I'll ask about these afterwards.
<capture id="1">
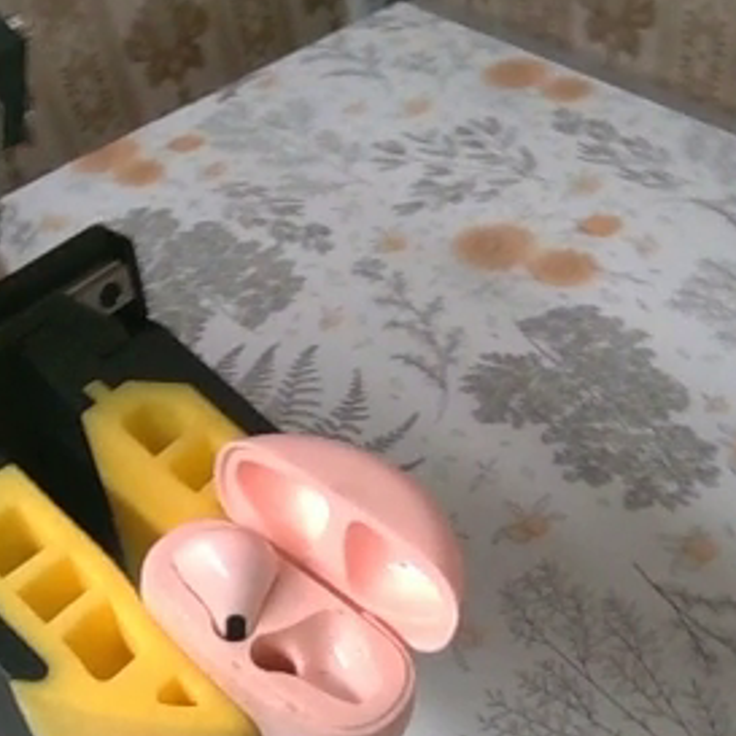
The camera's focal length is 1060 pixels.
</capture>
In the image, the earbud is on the left.
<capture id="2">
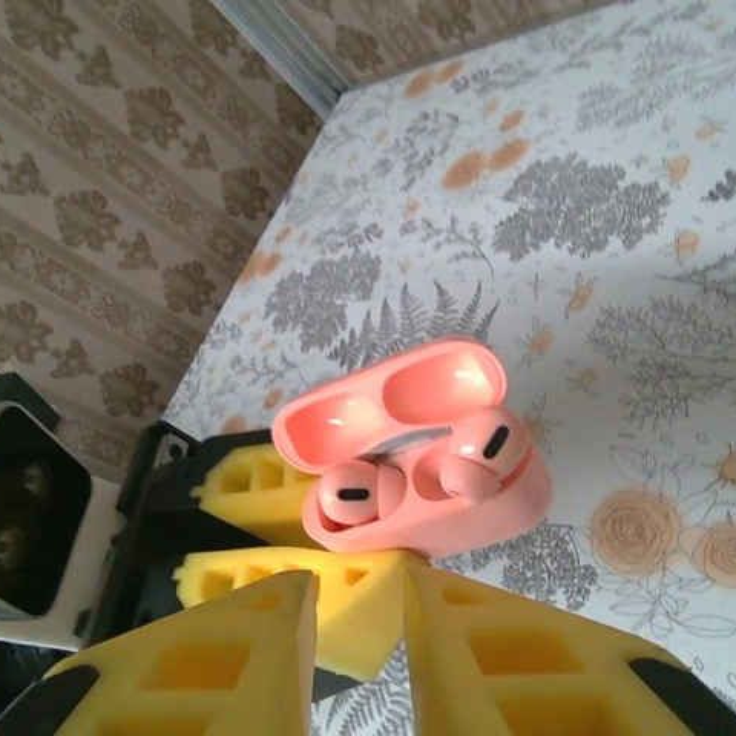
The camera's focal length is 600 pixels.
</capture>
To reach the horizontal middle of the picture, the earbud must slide left.
